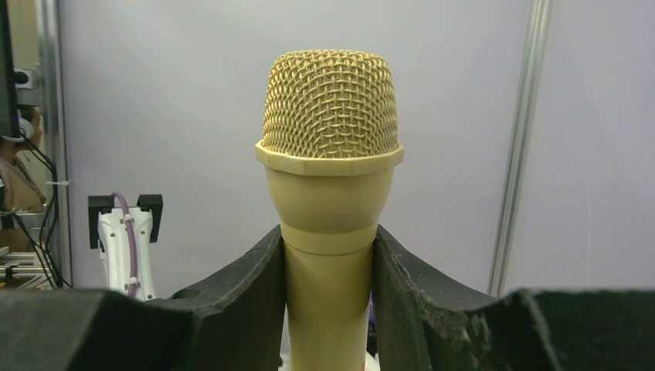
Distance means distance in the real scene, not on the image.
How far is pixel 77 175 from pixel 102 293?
2.786 feet

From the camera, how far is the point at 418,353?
0.06 metres

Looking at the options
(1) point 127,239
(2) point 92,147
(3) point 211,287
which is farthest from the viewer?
(2) point 92,147

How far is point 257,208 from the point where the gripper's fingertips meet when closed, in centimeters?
63.4

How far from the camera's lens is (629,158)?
0.56 m

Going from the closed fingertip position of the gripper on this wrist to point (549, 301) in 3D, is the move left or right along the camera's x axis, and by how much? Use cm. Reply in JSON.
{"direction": "right", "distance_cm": 2.3}

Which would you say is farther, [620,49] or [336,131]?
[620,49]

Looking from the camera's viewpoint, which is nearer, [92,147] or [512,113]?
[92,147]

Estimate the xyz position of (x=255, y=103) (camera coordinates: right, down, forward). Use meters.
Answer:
(-0.165, -0.189, 0.730)

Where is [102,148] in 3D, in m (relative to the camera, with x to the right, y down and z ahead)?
(-0.486, -0.088, 0.705)

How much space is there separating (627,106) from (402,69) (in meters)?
0.42

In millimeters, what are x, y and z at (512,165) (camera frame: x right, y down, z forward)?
(447, -58, 818)

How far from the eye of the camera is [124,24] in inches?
26.66

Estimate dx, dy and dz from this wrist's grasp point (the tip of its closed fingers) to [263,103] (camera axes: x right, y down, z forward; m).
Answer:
(-0.148, -0.206, 0.583)

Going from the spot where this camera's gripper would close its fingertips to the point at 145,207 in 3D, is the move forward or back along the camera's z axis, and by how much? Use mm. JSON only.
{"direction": "forward", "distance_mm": 322}

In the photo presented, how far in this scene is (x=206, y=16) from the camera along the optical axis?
2.277ft

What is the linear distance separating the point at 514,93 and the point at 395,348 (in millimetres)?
876

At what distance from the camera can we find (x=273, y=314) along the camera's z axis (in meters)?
0.11

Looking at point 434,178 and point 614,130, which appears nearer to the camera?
point 614,130

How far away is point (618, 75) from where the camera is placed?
593mm

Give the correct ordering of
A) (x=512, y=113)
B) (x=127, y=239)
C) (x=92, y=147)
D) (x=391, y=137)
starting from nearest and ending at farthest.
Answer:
(x=391, y=137)
(x=127, y=239)
(x=92, y=147)
(x=512, y=113)

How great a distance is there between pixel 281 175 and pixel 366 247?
0.04m

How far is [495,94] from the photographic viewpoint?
0.80 meters

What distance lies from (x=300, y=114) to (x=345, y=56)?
0.02 meters

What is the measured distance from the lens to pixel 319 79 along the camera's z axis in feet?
0.31

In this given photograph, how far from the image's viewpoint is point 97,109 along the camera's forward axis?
0.69 meters

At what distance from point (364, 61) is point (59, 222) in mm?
854
